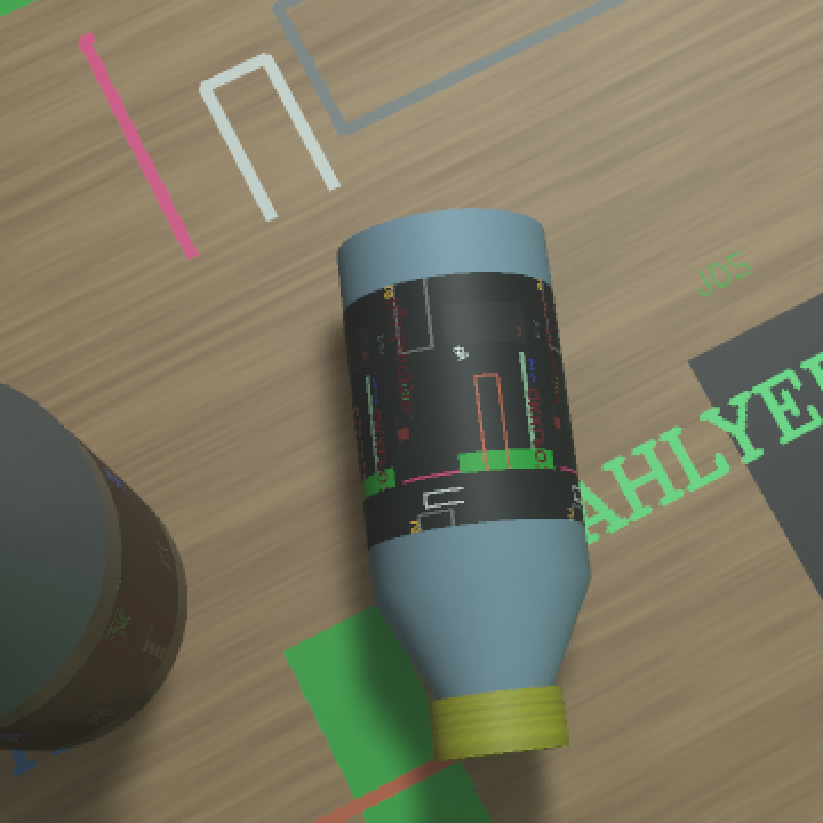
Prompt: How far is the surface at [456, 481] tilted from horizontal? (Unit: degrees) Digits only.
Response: 9

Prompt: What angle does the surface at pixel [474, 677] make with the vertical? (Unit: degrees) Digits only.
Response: 58

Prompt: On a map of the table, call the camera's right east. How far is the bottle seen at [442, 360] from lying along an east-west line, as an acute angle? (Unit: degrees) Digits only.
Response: 84

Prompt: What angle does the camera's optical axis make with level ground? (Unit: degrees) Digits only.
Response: 77

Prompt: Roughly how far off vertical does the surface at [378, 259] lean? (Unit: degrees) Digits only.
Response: 52

